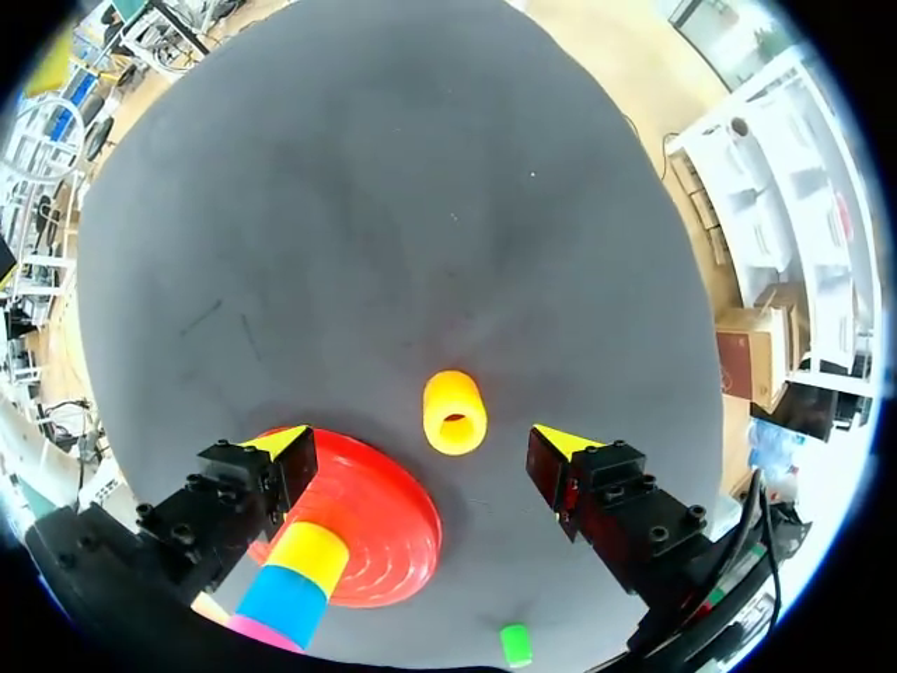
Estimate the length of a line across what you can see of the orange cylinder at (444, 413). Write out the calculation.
Real size ~ 2.7 cm
Endpoints: (423, 413), (485, 413)
Size in the image = 485 - 423 = 62 px
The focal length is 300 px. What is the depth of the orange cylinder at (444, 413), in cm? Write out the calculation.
Depth = focal length * real size / size in the image = 300 * 2.7 / 62 = 13.1 cm
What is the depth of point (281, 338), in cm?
17.2
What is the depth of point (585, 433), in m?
0.167
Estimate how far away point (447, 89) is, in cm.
15.8
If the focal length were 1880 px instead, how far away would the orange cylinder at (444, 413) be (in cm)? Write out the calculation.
Depth = focal length * real size / size in the image = 1880 * 2.7 / 62 = 81.9 cm
